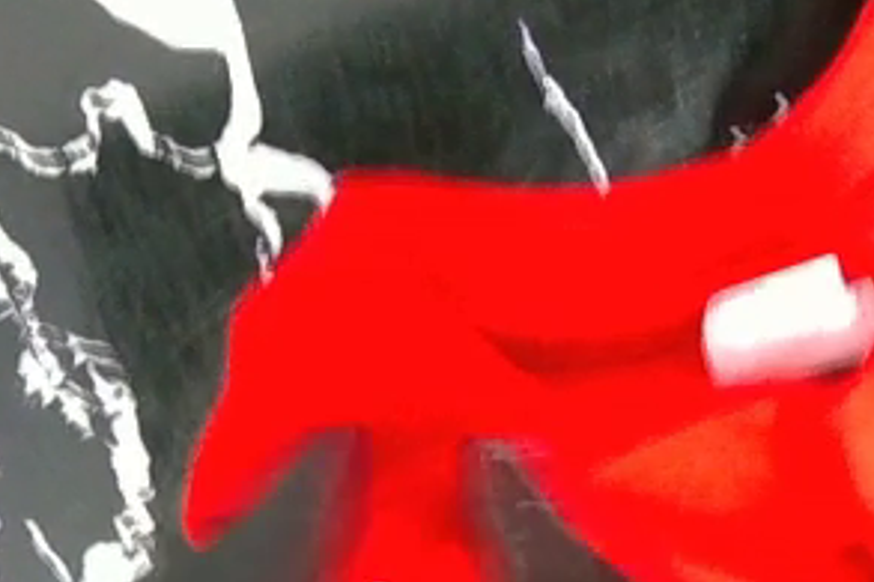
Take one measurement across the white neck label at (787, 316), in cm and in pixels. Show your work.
Physical size ≈ 1.6 cm
Opposite edges: (773, 272), (808, 376)
Apparent size = √((808 - 773)² + (376 - 272)²) = 110 px
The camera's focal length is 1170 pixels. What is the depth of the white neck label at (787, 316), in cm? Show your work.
Depth = focal length · physical size / apparent size = 1170 · 1.6 / 110 = 17.0 cm
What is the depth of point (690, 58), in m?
0.19
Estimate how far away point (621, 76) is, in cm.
19.0
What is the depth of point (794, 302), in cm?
16.8
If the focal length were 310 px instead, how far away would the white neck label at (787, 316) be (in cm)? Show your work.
Depth = focal length · physical size / apparent size = 310 · 1.6 / 110 = 4.5 cm
